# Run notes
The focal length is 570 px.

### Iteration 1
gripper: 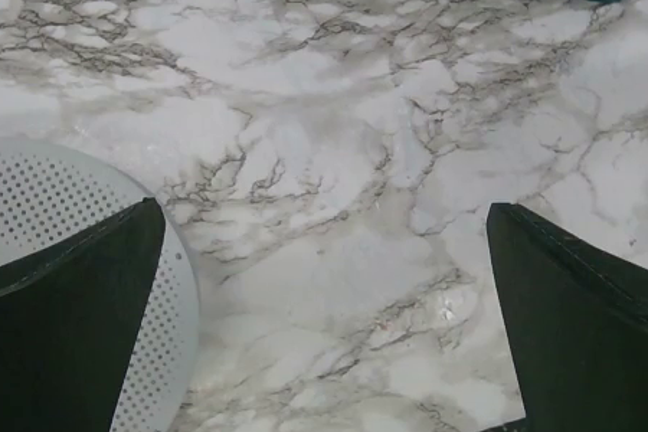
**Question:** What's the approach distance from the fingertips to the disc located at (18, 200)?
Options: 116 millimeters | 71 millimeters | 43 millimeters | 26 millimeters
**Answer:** 116 millimeters


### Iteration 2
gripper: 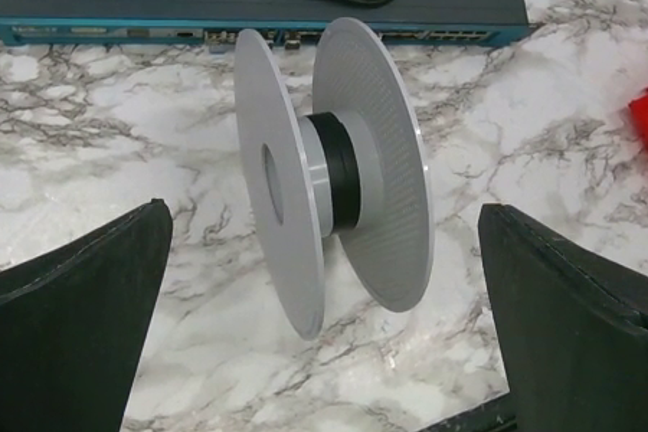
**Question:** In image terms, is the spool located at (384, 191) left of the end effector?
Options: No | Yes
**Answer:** No

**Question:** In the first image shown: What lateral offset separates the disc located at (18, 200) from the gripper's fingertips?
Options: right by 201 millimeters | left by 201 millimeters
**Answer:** left by 201 millimeters

